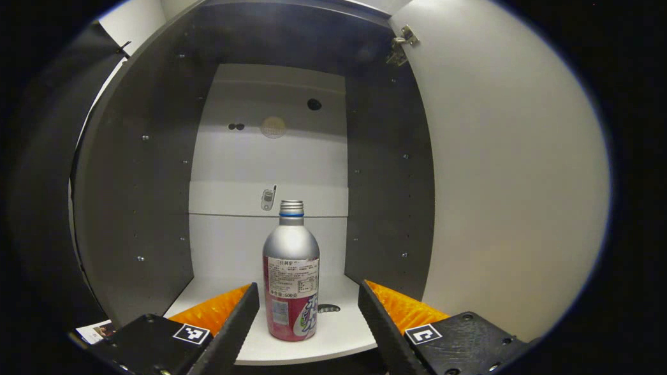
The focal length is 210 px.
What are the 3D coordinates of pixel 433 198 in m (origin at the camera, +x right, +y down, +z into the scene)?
(0.118, 0.013, 0.220)

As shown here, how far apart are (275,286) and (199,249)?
10.10 inches

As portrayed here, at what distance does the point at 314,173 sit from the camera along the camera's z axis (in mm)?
429

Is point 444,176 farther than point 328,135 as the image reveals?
No

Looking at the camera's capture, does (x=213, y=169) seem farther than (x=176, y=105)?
Yes

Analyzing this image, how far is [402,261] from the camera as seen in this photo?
0.26 metres

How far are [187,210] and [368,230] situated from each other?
1.143 ft

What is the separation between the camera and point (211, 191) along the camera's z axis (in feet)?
1.14

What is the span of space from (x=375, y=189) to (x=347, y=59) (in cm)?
35.9

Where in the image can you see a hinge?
[396, 44]

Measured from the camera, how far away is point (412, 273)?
0.23m

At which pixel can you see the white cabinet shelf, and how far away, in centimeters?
(343, 341), 17.9 centimeters

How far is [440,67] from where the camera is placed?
0.19 m

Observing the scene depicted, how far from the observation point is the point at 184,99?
0.806 ft

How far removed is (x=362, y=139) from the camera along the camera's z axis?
0.39 meters

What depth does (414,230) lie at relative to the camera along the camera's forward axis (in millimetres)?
244

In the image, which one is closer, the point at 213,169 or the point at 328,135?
the point at 213,169

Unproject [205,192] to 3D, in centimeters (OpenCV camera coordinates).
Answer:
(-25.0, 0.8, 34.2)

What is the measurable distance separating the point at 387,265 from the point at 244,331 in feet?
0.80
